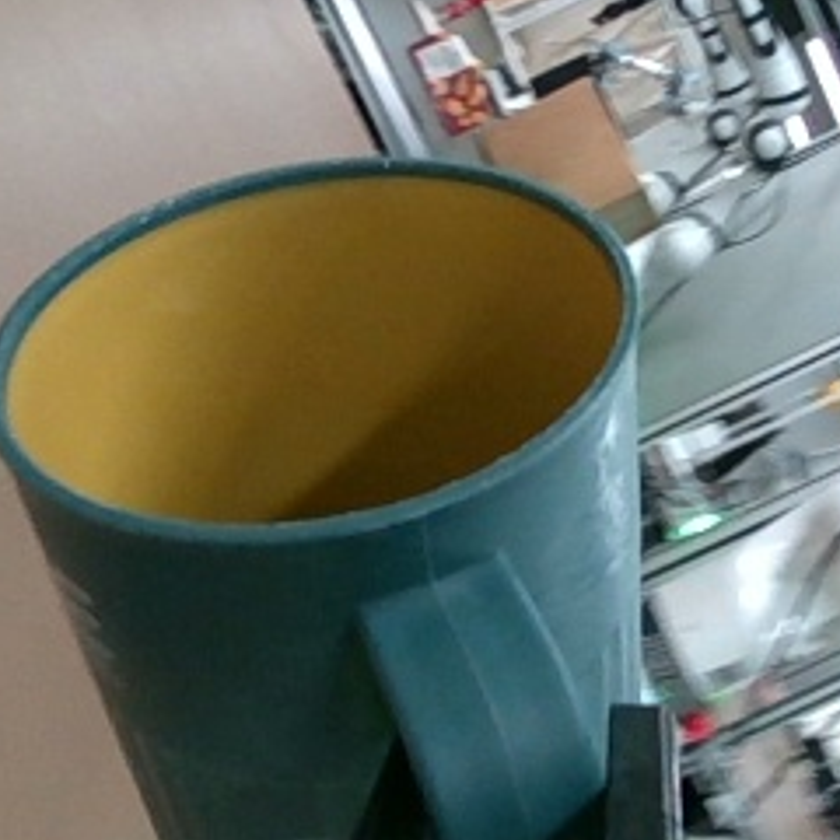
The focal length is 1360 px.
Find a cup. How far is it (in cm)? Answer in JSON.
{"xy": [313, 414], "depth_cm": 18.6}
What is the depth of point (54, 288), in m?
0.154
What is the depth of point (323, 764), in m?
0.140
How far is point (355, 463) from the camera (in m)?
0.190
